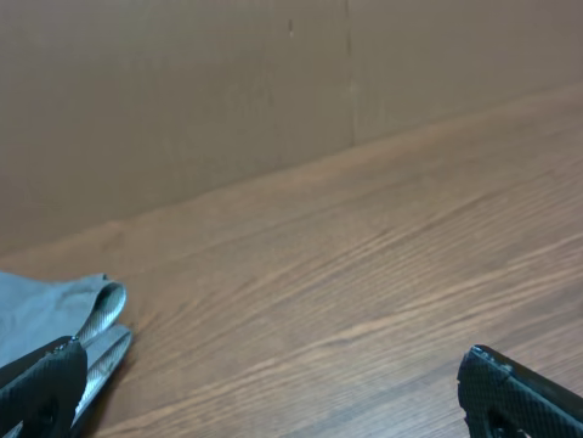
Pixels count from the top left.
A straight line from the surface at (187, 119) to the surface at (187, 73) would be 6.8 cm long.
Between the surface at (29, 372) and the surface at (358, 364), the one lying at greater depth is the surface at (358, 364).
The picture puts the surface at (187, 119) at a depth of 59.6 cm.
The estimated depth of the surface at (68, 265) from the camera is 54.3 cm.
